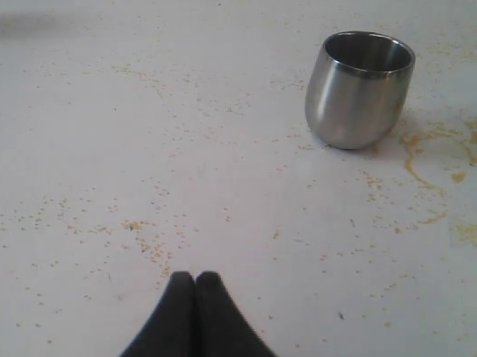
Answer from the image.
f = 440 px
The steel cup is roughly 7.2 cm across.
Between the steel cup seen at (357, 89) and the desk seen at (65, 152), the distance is 23.3 cm.
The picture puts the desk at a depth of 36.6 cm.
